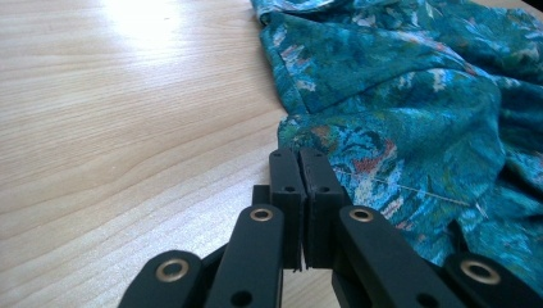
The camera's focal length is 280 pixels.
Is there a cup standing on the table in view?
No, there is no cup in view.
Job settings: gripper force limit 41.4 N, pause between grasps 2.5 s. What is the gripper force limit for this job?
41.4 N
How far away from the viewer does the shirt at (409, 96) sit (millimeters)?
The camera is separated from the shirt at (409, 96) by 180 millimeters.
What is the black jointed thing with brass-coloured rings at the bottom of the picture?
It is a robot gripper with its fingers close together.
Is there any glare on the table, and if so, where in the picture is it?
Yes, there is a bright patch of glare on the table near the top left.
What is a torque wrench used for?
It is used to tighten a bolt or nut to a set amount of torque.
